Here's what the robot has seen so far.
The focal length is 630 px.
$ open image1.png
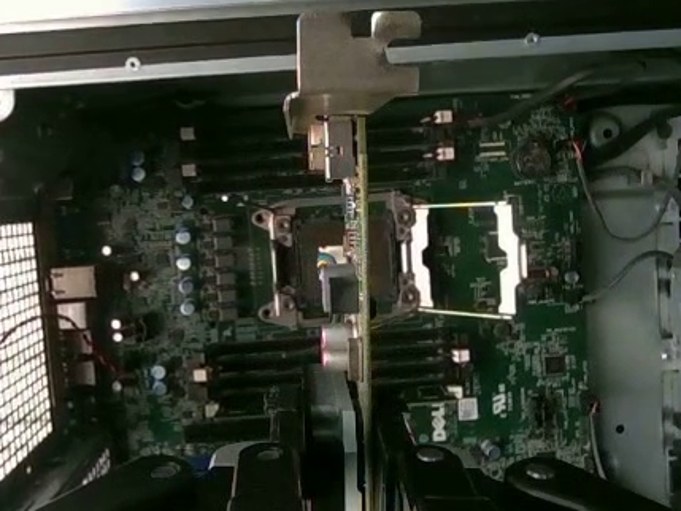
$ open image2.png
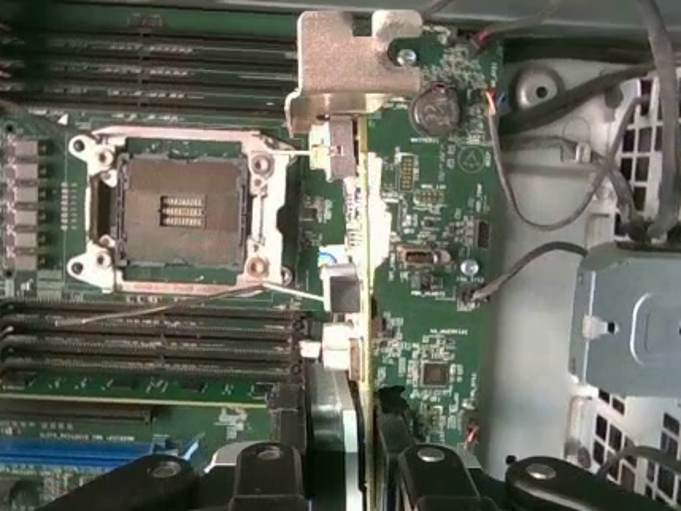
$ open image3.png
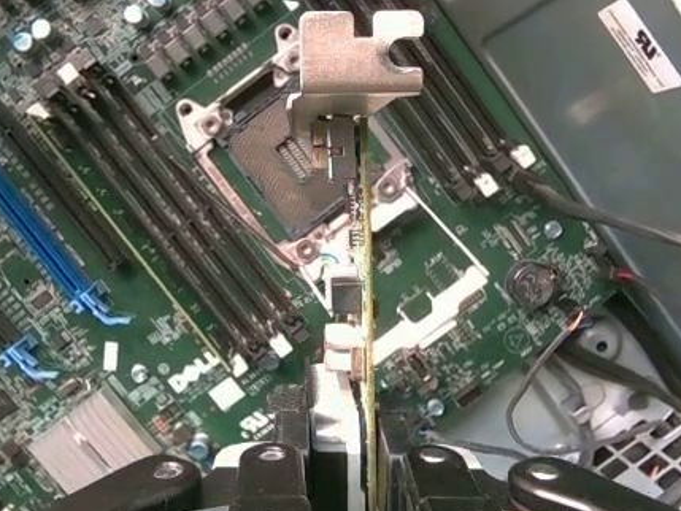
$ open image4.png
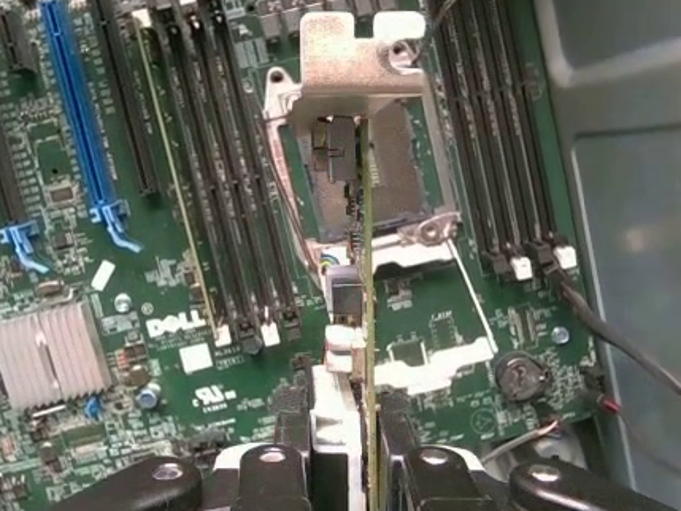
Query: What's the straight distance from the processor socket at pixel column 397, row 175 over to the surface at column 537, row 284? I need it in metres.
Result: about 0.085 m
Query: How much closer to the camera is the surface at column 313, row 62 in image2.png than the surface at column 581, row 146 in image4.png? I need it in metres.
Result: 0.154 m
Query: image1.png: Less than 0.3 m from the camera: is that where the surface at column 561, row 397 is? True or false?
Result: false
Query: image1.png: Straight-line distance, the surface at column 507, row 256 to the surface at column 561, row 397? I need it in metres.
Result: about 0.115 m
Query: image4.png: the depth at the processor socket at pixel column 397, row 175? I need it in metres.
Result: about 0.283 m
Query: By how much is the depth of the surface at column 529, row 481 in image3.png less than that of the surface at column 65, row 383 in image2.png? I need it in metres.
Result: 0.165 m
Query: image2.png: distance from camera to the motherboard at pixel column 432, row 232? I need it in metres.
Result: about 0.294 m
